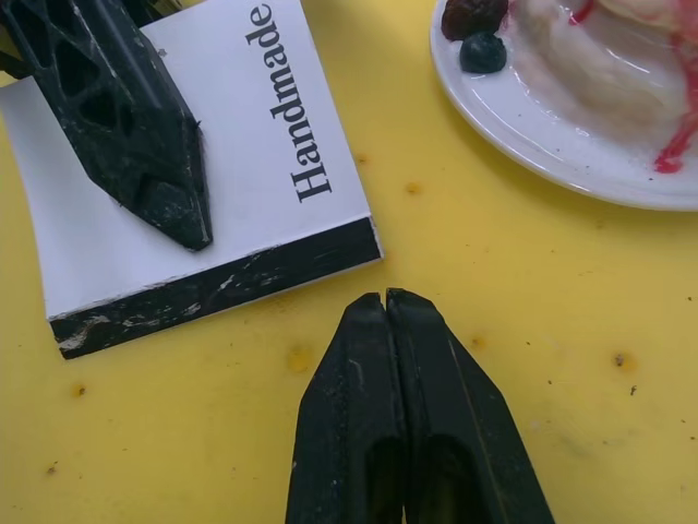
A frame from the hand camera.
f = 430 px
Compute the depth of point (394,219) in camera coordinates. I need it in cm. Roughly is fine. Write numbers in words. twelve centimetres
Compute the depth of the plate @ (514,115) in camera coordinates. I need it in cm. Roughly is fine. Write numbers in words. twelve centimetres
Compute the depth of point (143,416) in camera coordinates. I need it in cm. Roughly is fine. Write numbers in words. ten centimetres
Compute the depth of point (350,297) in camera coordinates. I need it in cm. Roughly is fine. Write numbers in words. eleven centimetres
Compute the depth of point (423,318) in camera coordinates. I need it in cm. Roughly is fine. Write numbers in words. eight centimetres
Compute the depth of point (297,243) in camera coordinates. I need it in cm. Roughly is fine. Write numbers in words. ten centimetres
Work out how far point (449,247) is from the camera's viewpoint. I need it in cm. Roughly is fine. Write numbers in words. twelve centimetres
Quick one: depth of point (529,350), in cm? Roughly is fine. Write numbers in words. ten centimetres
